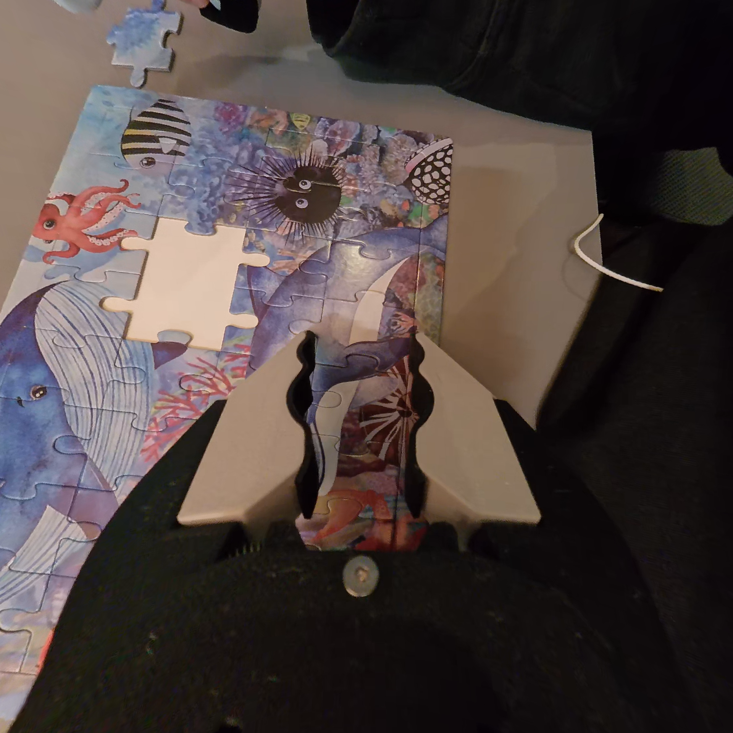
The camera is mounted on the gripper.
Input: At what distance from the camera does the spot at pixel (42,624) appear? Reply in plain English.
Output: Looking through the camera, the spot at pixel (42,624) is about 12.3 cm away.
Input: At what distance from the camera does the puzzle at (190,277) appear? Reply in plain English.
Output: Looking through the camera, the puzzle at (190,277) is about 16.0 cm away.
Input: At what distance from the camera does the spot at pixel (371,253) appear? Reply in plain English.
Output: Looking through the camera, the spot at pixel (371,253) is about 16.8 cm away.
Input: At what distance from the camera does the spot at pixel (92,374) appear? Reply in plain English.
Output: Looking through the camera, the spot at pixel (92,374) is about 14.6 cm away.
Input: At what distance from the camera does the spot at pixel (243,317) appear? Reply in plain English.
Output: Looking through the camera, the spot at pixel (243,317) is about 15.6 cm away.
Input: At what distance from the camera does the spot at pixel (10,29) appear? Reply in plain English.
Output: Looking through the camera, the spot at pixel (10,29) is about 18.8 cm away.
